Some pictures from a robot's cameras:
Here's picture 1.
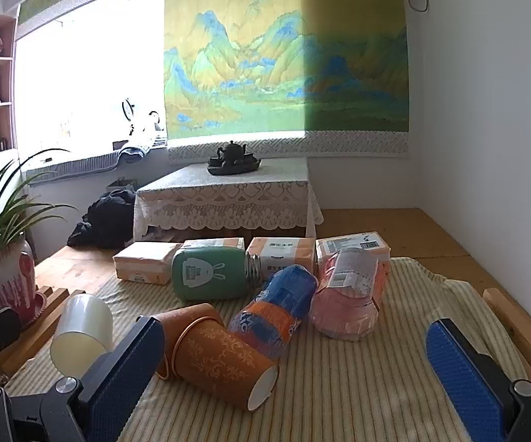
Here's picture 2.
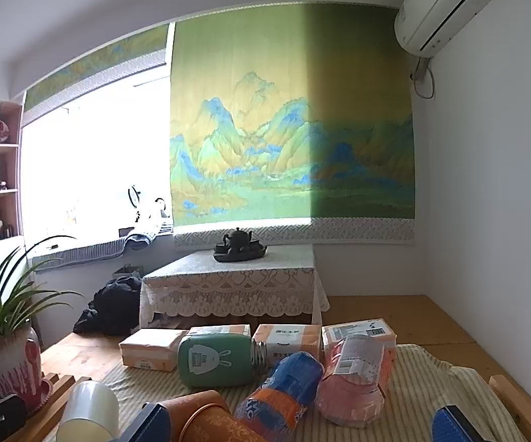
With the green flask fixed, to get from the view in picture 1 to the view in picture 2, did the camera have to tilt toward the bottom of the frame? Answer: No.
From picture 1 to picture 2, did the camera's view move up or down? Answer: Up.
